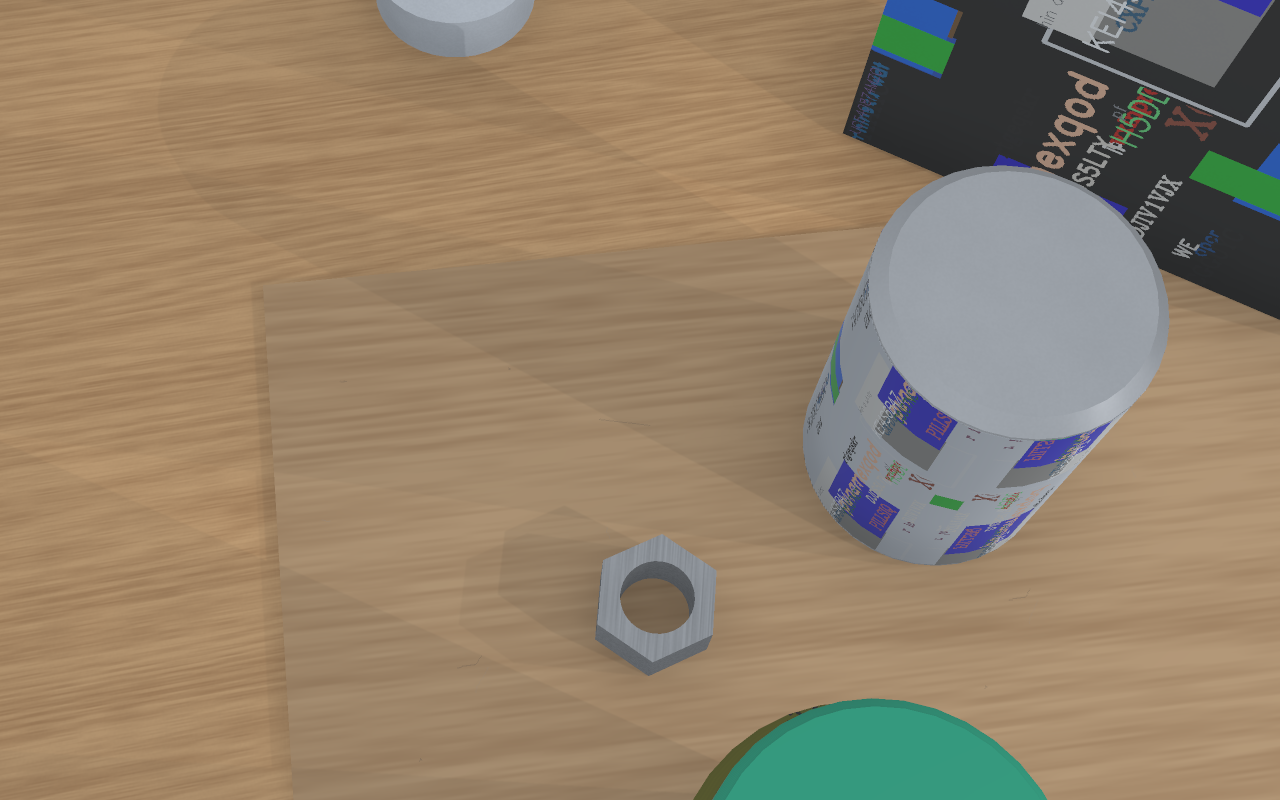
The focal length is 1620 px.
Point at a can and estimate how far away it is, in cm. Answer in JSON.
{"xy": [981, 361], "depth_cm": 38.3}
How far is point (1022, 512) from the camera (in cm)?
44.1
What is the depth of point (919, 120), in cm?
50.9
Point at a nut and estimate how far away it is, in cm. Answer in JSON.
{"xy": [670, 569], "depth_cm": 46.0}
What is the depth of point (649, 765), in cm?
45.1
